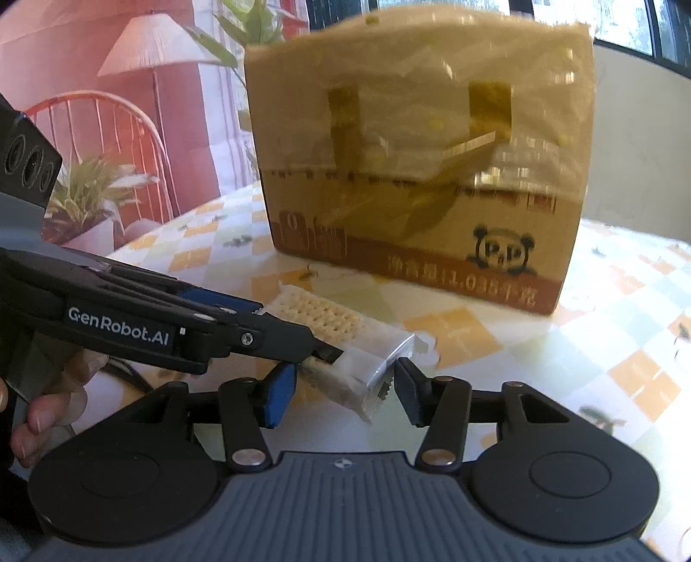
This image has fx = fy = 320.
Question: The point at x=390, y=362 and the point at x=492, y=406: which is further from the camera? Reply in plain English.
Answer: Of the point at x=390, y=362 and the point at x=492, y=406, the one sitting further away is the point at x=390, y=362.

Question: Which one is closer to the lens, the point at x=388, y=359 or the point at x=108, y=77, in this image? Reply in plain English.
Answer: From the camera's viewpoint, the closer of the point at x=388, y=359 and the point at x=108, y=77 is the point at x=388, y=359.

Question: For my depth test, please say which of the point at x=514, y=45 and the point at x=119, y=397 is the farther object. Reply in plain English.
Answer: Between the point at x=119, y=397 and the point at x=514, y=45, the one that lies farther from the camera is the point at x=119, y=397.

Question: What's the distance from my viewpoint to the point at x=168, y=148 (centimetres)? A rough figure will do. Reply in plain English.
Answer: In this image, the depth of the point at x=168, y=148 is roughly 52 centimetres.

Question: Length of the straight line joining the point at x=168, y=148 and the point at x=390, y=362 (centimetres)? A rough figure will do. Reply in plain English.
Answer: The point at x=168, y=148 and the point at x=390, y=362 are 61 centimetres apart.

